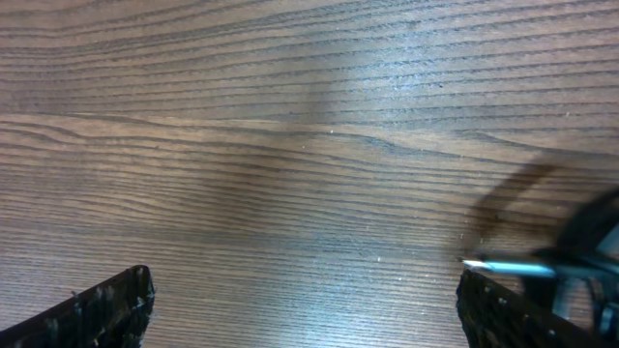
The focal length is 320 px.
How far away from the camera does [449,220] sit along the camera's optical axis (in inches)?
7.73

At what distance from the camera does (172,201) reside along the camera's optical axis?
0.20 metres

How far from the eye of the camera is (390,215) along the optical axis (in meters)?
0.20

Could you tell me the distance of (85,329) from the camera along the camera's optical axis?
6.7 centimetres

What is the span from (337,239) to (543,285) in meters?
0.14

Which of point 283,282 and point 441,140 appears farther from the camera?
point 283,282

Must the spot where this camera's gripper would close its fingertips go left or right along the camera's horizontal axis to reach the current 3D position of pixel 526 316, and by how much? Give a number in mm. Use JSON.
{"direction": "right", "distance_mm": 48}

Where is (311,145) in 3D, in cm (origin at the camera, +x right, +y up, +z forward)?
(0.1, 1.8, 19.3)

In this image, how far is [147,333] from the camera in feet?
0.74

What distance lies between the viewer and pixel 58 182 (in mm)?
207

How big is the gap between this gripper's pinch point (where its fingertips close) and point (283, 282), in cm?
12.3

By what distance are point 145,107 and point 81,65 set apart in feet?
0.15

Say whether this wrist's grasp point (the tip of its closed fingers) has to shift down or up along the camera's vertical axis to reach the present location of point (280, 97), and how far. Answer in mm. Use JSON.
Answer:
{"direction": "up", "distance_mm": 80}

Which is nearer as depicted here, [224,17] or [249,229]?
[224,17]

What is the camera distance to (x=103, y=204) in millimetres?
208

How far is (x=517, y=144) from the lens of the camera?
0.18 meters

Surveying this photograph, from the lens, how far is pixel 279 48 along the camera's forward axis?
7.21 inches

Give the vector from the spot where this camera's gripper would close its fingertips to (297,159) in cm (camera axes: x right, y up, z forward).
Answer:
(-0.7, 4.3, 10.0)

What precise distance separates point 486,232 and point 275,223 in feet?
0.44

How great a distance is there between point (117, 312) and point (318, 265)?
5.61 inches

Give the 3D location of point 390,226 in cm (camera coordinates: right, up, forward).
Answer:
(5.1, -3.3, 19.9)

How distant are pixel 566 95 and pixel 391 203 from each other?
117 millimetres

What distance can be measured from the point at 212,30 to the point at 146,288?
0.492 ft

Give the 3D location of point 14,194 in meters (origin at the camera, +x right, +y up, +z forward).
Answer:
(-0.200, -0.014, 0.211)
